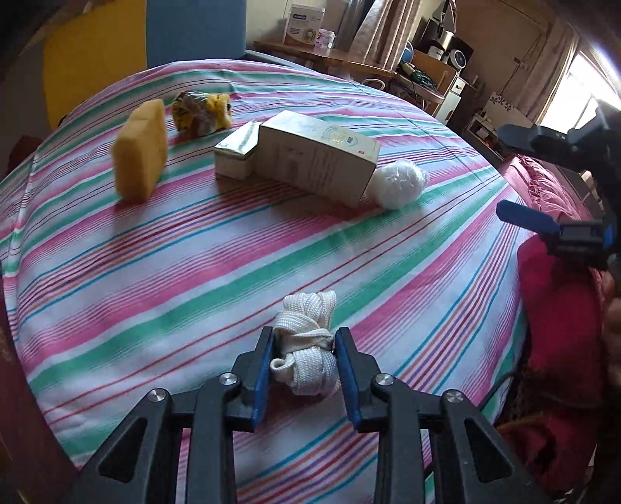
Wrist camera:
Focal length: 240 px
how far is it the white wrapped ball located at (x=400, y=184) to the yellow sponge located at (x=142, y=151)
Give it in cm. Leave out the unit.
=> 20.8
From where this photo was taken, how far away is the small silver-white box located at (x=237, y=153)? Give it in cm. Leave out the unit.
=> 16.6
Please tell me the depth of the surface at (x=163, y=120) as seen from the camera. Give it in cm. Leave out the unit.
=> 14.4
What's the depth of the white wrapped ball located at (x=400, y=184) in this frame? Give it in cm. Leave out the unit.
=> 18.6
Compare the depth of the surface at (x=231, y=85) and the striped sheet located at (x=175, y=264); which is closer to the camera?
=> striped sheet located at (x=175, y=264)
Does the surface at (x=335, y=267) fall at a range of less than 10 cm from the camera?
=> No.
